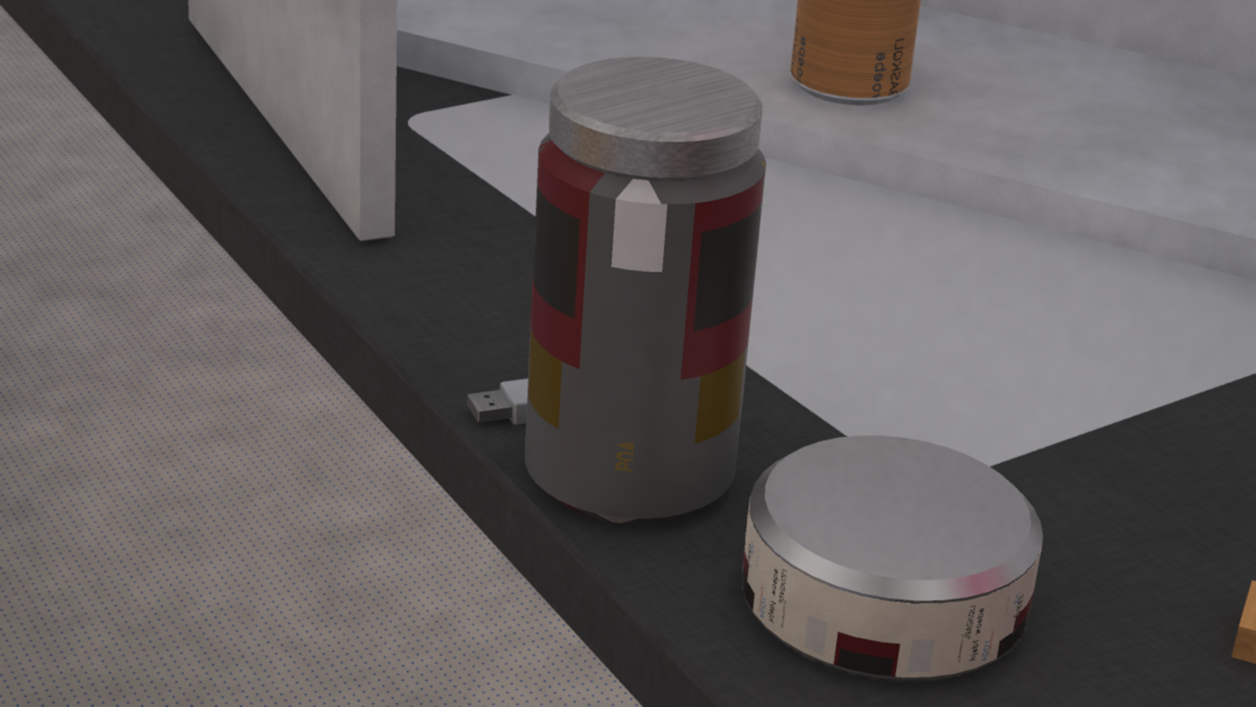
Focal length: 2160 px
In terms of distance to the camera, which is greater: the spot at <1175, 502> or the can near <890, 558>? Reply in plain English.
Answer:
In this photo, of the spot at <1175, 502> and the can near <890, 558>, the more distant one is the spot at <1175, 502>.
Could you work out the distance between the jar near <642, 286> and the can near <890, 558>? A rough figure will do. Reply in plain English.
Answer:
Between the jar near <642, 286> and the can near <890, 558>, the distance is 106 mm.
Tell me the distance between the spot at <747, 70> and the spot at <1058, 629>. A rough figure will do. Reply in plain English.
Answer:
The distance of the spot at <747, 70> from the spot at <1058, 629> is about 401 mm.
